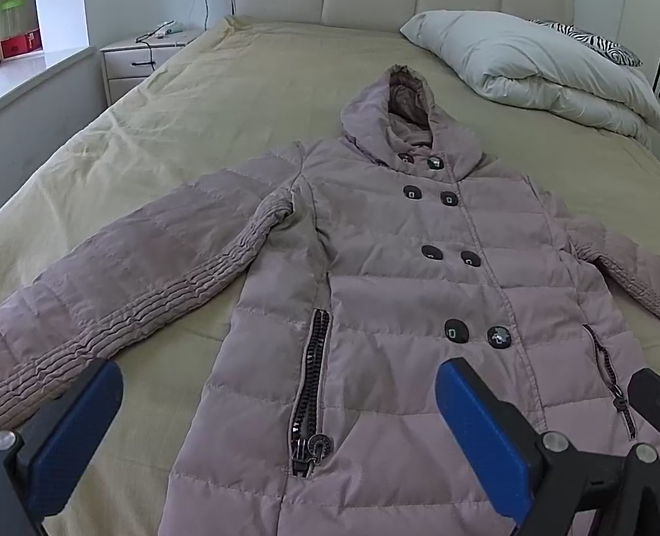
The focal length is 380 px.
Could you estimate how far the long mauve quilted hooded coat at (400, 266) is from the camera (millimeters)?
Approximately 381 mm
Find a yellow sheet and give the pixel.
(176, 109)
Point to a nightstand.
(146, 61)
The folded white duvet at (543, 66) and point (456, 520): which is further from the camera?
The folded white duvet at (543, 66)
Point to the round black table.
There isn't a round black table in this view.
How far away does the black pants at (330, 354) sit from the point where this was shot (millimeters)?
I can't find the black pants in this picture.
